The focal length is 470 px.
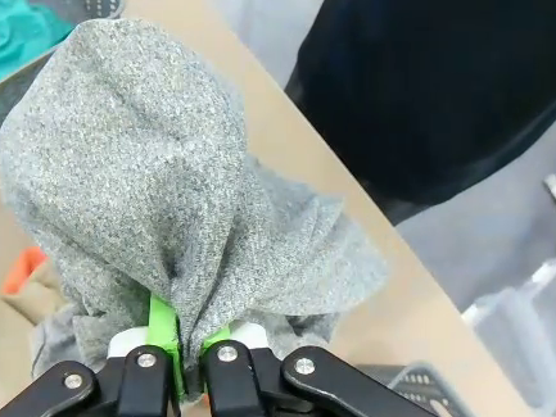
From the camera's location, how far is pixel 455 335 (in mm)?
457

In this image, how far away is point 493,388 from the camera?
0.45 m

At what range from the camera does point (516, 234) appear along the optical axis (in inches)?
51.76

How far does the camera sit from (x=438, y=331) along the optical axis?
453 mm

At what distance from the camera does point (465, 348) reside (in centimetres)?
46.1

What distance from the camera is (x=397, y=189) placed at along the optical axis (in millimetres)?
537

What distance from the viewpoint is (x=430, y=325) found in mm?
452

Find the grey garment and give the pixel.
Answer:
(152,189)

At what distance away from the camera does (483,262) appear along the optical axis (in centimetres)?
129.7
